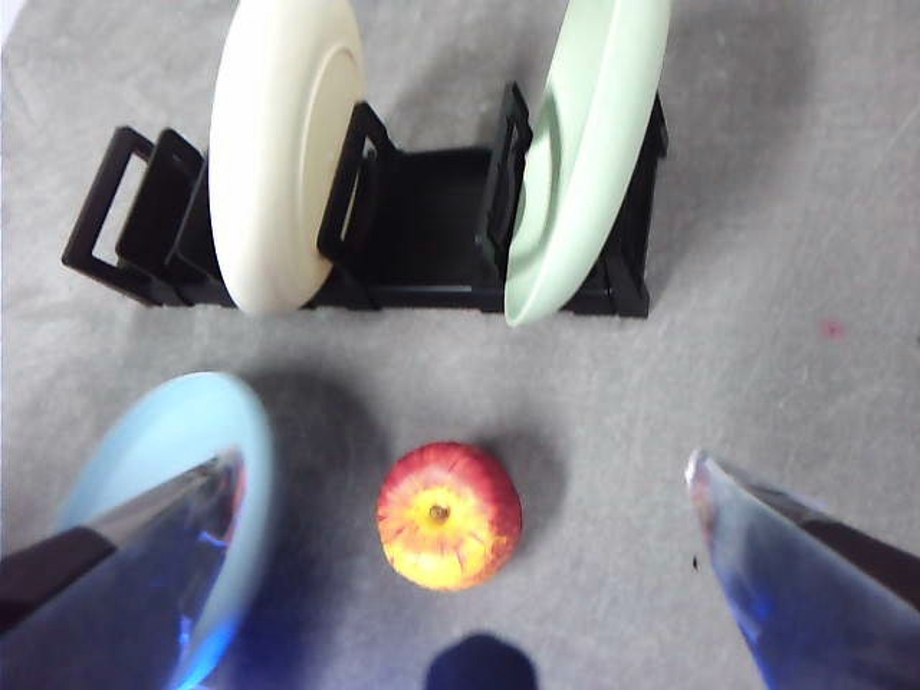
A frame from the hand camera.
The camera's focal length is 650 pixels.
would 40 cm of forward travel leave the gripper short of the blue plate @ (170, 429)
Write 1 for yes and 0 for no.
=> 0
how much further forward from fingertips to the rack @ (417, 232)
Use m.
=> 0.324
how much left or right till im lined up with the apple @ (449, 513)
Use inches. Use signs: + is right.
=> -0.4
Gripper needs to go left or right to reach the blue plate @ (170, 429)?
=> left
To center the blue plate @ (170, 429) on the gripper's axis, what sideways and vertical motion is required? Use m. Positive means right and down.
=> (-0.207, 0.146)
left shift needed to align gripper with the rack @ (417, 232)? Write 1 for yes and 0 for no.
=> 1
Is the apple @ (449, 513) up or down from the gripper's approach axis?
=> down
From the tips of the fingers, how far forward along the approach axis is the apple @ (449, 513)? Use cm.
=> 14.2
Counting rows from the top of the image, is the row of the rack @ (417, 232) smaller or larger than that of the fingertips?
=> smaller
